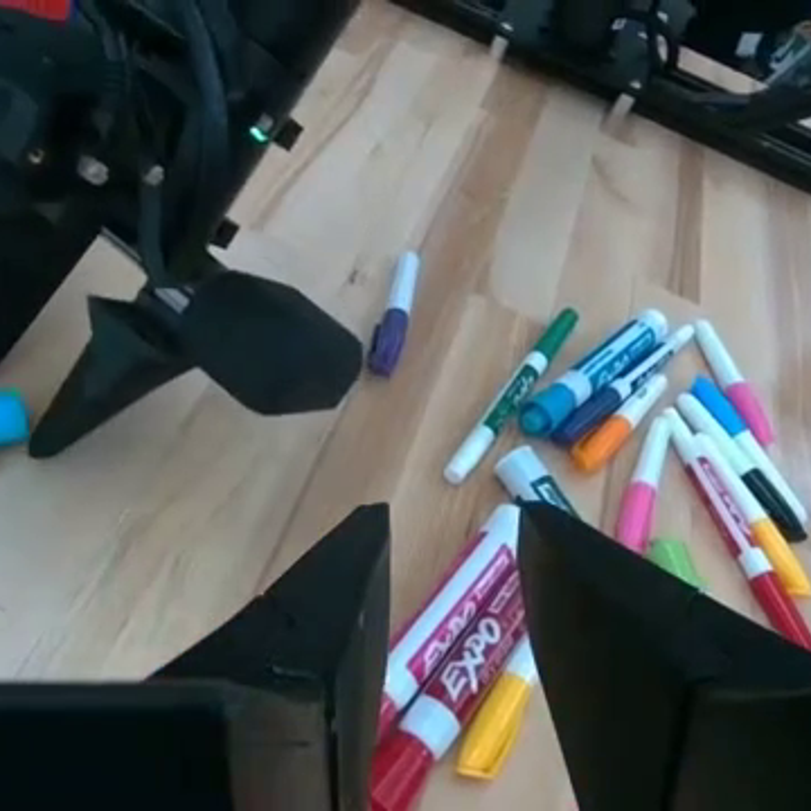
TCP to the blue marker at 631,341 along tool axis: 26.7 centimetres
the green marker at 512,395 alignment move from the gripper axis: 4.3 centimetres to the right, 5.2 centimetres down
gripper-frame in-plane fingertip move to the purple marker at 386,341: 1.5 centimetres to the left, 2.8 centimetres down
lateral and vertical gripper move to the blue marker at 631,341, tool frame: 11.0 centimetres to the right, 3.8 centimetres down
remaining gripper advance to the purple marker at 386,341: 22.9 centimetres
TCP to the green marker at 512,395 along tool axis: 22.3 centimetres
